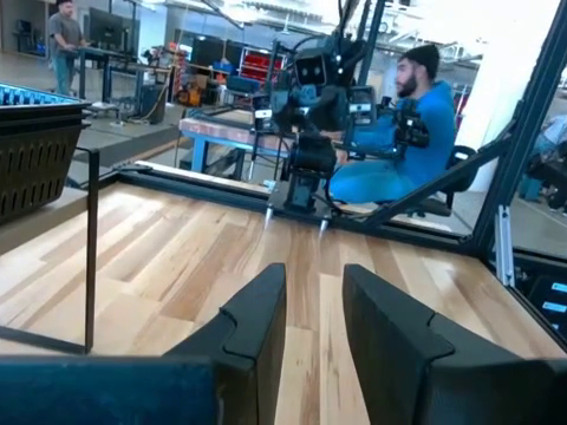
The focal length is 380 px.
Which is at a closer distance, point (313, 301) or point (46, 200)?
point (46, 200)

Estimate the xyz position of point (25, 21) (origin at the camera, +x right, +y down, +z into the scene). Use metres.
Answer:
(-2.661, -1.965, 3.940)

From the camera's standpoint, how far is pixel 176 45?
395.7 cm

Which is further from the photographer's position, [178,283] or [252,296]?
[178,283]

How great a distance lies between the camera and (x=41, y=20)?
3.96 meters

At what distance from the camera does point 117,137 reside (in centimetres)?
396.6

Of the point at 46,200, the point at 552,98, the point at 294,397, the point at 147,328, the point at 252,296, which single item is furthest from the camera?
the point at 552,98

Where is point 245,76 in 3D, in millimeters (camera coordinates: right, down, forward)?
(-396, -1405, 3955)

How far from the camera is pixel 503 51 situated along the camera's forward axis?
3471 mm

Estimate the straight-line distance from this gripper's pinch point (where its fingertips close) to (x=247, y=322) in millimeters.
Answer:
43

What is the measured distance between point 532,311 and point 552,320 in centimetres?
28.4

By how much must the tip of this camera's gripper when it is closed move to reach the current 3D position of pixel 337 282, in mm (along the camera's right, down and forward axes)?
(66, 81, 439)

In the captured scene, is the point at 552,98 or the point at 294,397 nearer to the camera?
the point at 294,397

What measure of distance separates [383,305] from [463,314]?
1.704ft

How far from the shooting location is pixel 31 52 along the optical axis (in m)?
4.06

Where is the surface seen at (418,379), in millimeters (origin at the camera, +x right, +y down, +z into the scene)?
(22, 27, 62)

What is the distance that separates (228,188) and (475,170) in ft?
1.64

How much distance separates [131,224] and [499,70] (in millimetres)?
3897

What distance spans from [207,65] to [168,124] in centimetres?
77.7

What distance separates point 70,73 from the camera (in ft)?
12.78

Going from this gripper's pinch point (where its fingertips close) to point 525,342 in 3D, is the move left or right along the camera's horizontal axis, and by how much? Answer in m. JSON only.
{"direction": "right", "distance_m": 0.301}

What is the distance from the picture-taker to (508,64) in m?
3.47

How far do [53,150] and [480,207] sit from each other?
2.680 ft

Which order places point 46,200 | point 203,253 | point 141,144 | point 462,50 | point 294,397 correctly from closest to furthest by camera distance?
point 46,200 < point 294,397 < point 203,253 < point 462,50 < point 141,144

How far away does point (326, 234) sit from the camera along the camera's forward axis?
2.390 ft

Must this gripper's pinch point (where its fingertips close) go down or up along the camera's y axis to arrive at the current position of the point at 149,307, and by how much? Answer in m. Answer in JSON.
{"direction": "down", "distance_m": 0.083}

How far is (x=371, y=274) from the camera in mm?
97
